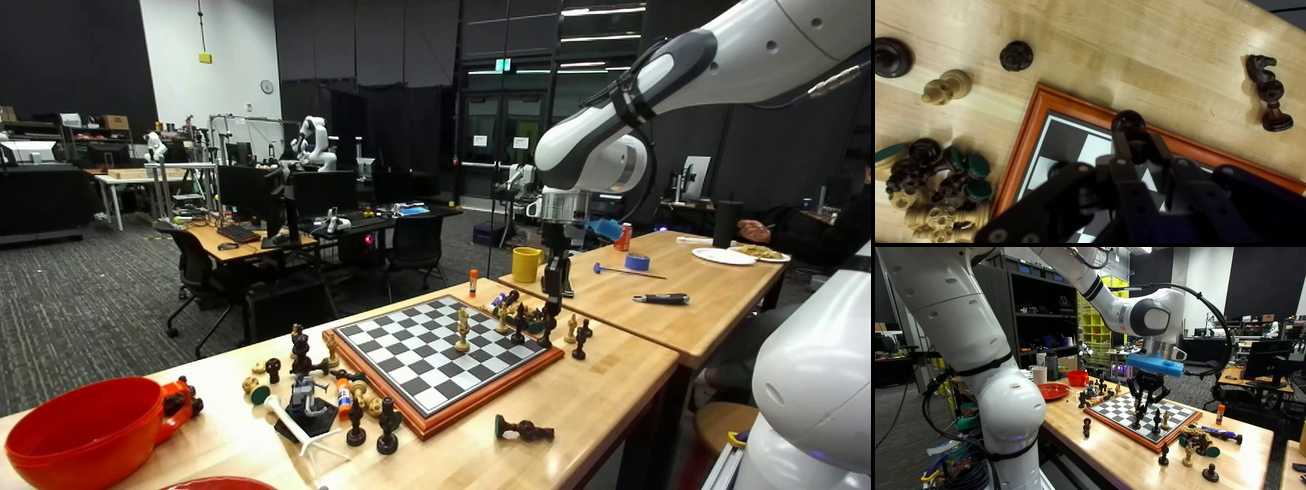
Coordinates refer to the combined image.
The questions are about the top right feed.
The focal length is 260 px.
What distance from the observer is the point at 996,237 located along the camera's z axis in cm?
7.9

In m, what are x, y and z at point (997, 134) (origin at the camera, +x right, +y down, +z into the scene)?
(-0.099, 0.014, 0.276)

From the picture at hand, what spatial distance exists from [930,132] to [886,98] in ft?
0.16

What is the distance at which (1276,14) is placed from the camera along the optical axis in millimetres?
287

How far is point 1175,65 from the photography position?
28.6 centimetres

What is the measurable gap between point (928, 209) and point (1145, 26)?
286mm

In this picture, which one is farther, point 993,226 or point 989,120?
point 989,120

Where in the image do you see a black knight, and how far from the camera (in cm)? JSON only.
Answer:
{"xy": [1271, 92], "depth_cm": 29.3}

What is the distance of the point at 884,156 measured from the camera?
9.44 inches

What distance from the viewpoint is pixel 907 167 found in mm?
222

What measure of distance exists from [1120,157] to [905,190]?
23.1 cm

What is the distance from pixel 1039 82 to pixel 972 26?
7.9cm

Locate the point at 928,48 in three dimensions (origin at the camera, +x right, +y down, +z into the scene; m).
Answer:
(-0.150, -0.068, 0.243)

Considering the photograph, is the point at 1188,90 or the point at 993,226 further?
the point at 1188,90

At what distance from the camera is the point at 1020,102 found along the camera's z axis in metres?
0.27

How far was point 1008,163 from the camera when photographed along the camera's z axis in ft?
0.90

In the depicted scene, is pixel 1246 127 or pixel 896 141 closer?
pixel 896 141

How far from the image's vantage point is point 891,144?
263mm
